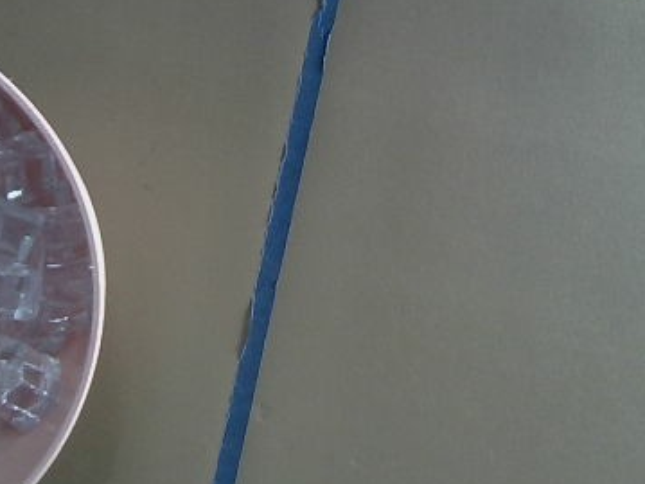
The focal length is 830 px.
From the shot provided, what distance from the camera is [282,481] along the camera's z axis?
15.39 inches

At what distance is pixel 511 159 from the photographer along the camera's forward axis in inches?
15.08

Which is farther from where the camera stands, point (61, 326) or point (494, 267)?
point (494, 267)

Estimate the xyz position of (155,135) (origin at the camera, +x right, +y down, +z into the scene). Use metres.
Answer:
(-0.076, -0.048, 0.376)

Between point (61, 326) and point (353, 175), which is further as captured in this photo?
point (353, 175)

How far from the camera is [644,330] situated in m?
0.392

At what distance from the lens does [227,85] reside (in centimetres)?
37.6

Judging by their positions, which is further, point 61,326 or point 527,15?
point 527,15

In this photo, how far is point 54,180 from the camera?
0.323 metres

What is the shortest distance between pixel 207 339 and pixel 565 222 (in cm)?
17.4

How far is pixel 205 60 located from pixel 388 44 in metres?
0.084

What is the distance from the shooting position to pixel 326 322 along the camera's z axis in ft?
1.266

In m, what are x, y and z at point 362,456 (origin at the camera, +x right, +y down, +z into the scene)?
(0.018, 0.099, 0.392)

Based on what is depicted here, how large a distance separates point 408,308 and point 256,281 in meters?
0.072

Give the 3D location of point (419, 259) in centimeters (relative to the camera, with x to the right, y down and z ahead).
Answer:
(4.5, 0.8, 38.5)

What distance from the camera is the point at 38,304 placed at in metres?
0.329

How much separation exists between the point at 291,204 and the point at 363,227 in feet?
0.114

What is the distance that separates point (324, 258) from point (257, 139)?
63 millimetres

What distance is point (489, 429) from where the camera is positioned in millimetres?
393

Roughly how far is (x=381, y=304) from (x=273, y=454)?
0.085 meters

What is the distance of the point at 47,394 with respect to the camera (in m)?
0.336
